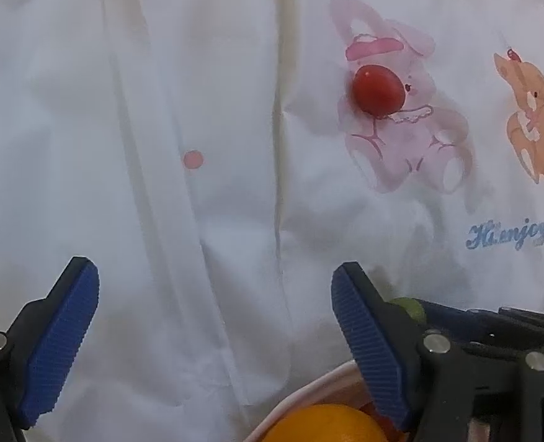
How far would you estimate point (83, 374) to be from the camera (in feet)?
0.495

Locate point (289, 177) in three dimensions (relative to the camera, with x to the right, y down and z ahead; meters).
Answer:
(0.010, -0.024, 0.213)

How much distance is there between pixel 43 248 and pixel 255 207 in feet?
0.357

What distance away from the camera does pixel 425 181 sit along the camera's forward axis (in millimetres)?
250

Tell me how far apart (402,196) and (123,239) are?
0.174m

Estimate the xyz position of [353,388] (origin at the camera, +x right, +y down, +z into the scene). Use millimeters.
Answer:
(47, 92, 193)

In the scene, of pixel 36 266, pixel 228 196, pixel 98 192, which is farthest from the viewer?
pixel 228 196

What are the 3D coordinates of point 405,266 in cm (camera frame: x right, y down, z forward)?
(8.5, 3.0, 23.2)

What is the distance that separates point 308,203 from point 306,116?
0.175 feet

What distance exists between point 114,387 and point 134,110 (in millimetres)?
139

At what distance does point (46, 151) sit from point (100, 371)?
10.9 centimetres

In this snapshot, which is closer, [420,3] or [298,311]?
[298,311]

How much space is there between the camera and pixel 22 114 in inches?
5.98

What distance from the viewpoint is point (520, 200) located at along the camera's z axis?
27.0 centimetres

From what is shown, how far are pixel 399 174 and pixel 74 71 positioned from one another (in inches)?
8.25

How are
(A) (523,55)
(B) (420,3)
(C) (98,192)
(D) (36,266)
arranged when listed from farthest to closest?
(A) (523,55) → (B) (420,3) → (C) (98,192) → (D) (36,266)

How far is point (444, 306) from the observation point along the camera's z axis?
0.709ft

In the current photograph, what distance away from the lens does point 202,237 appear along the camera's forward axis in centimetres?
18.9

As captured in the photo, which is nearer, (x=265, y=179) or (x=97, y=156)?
(x=97, y=156)

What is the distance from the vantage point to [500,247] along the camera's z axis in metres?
0.256

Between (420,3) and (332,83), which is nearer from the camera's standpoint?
(332,83)

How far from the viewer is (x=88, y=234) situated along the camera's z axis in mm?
164

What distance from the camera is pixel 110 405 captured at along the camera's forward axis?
6.05 inches
